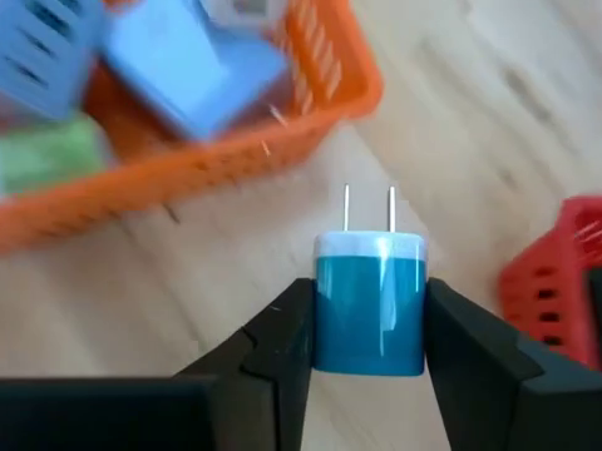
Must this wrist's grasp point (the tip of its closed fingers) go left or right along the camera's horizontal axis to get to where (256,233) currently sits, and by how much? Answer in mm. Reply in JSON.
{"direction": "left", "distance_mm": 35}

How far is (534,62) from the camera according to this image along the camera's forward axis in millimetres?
187

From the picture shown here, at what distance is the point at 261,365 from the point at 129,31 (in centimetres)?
12.8

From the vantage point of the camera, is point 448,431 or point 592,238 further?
point 592,238

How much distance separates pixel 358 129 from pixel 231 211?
0.063m

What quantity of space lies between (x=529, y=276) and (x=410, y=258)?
67 millimetres

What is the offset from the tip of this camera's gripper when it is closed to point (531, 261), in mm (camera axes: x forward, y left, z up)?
(24, -60, 7)

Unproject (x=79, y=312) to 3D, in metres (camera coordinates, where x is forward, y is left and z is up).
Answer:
(0.149, 0.078, -0.031)

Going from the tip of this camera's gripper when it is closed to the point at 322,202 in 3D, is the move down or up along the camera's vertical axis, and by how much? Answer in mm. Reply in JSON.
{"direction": "up", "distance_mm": 29}

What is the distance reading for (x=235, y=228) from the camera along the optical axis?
0.524ft

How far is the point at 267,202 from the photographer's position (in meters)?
0.163

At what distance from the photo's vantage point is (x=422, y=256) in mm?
97

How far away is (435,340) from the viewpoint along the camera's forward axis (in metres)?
0.089

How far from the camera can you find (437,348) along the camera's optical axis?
3.48 inches

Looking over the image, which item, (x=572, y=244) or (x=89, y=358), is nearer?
(x=572, y=244)

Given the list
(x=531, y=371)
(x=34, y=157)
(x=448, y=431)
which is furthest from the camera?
(x=34, y=157)

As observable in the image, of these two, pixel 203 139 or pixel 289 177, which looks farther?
pixel 289 177

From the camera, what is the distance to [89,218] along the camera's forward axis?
14.7cm

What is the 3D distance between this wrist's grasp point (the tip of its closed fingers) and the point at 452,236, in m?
0.074

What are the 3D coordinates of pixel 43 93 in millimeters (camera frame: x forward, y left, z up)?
(127, 77, 39)

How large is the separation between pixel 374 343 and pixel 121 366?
101 millimetres

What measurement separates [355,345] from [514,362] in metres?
0.035

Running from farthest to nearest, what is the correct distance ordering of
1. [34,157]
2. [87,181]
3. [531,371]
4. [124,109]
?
[124,109] > [34,157] > [87,181] > [531,371]

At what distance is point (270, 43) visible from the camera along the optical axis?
5.70 inches

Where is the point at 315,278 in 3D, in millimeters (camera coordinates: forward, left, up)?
(101, -4, -13)

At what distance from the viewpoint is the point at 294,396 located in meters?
0.077

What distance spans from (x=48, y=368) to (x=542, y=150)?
0.215 metres
